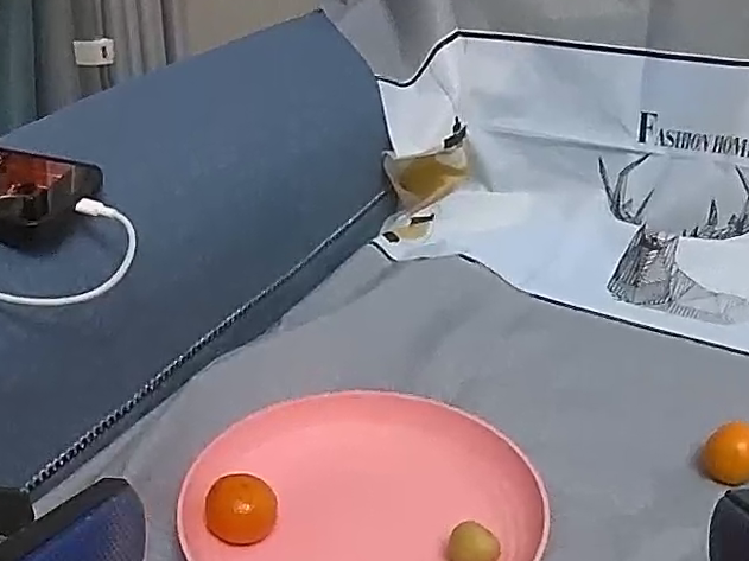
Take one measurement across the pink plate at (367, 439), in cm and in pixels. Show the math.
Actual span ≈ 20.3 cm
Edge pixels: (176, 523), (550, 523)
Apparent span = 550 − 176 = 374 px
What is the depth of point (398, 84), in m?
0.799
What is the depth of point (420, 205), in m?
0.834
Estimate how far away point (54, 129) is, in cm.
58.1
